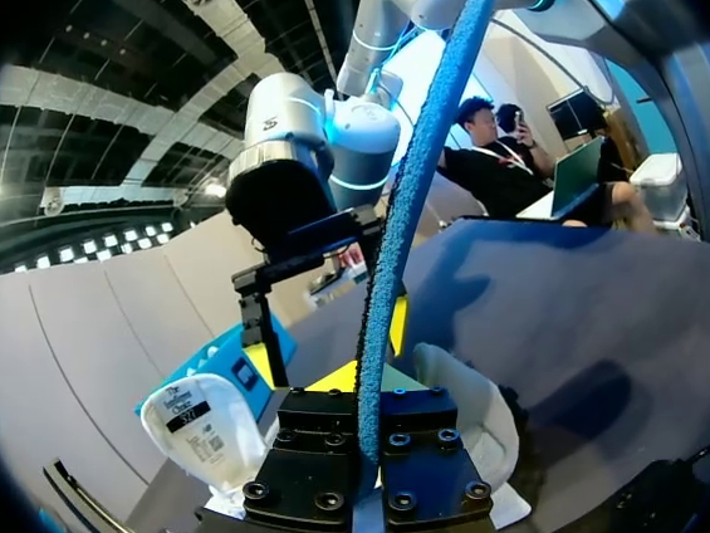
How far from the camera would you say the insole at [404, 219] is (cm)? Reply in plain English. Measured from the camera, the insole at [404, 219] is 5.6 centimeters away.
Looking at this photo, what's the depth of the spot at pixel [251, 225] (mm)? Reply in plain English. Measured from the camera, the spot at pixel [251, 225] is 186 millimeters away.
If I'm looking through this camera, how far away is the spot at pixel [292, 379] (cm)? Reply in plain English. The estimated depth of the spot at pixel [292, 379] from the camera is 49.6 centimeters.
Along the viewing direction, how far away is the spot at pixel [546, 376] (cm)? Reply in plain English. From the lens, the spot at pixel [546, 376] is about 16.6 centimeters away.
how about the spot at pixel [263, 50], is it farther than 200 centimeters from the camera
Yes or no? Yes.
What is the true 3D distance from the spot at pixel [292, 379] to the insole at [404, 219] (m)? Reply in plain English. The segment joining the spot at pixel [292, 379] and the insole at [404, 219] has a length of 0.519 meters.
